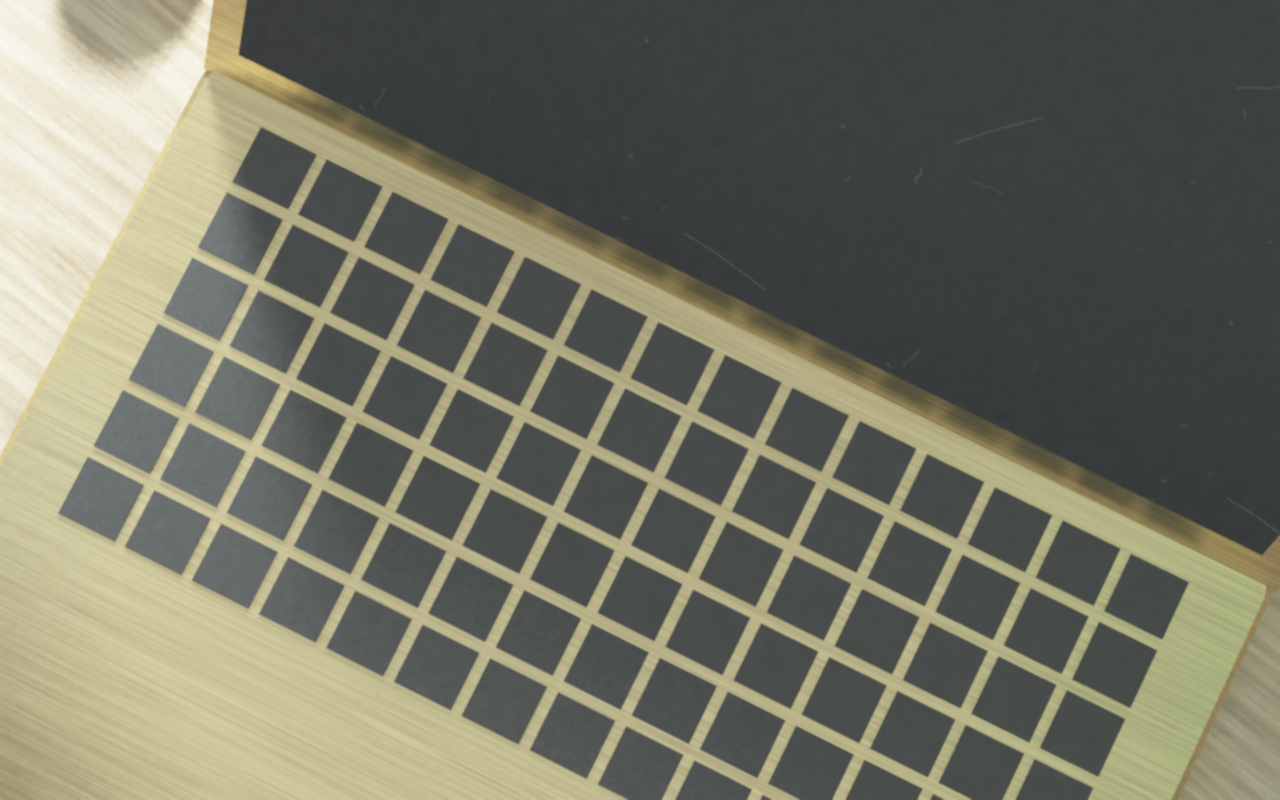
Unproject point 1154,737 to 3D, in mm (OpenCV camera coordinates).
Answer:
(129, 84, 550)

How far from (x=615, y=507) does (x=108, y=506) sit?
0.13 m

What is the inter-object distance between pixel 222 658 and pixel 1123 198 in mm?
247

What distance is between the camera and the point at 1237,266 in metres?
0.49

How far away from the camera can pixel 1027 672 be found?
1.808 ft

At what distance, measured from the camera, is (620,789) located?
54.8 centimetres

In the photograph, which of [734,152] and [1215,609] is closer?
[734,152]

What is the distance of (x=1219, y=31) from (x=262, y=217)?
245mm

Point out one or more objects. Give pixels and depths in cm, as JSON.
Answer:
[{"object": "laptop", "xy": [664, 410], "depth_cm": 55.8}]

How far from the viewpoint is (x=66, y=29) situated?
0.58 m

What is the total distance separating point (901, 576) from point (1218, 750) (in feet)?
0.31

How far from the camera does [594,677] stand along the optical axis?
21.68 inches

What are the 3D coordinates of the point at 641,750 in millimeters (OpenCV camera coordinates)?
(0, 87, 549)

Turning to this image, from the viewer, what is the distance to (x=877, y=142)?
1.646 feet

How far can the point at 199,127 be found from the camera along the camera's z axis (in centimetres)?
56.7

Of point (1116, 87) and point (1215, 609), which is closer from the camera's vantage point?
point (1116, 87)

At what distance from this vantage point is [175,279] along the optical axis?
56.3 centimetres

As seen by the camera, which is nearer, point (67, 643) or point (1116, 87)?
point (1116, 87)
